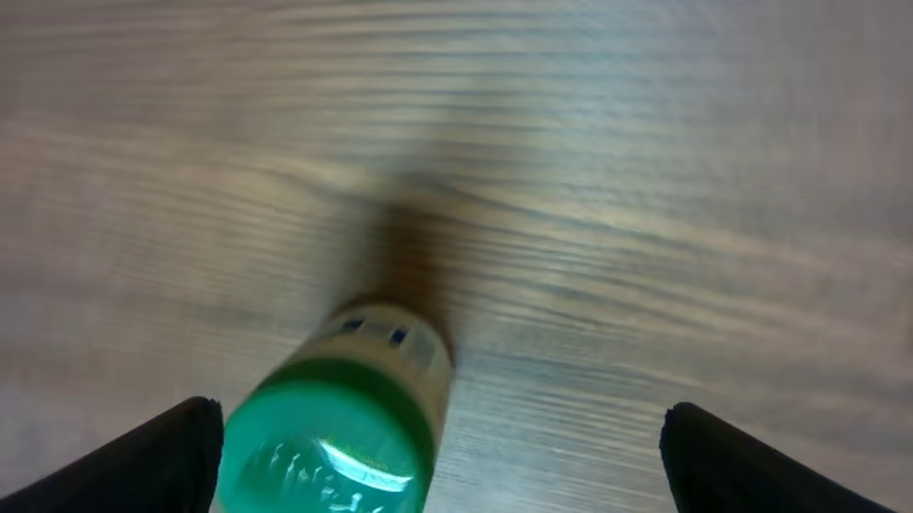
> Determine the axial distance between the fingertips and the green-lidded jar.
Options: 1 inch | 2 inches
1 inch
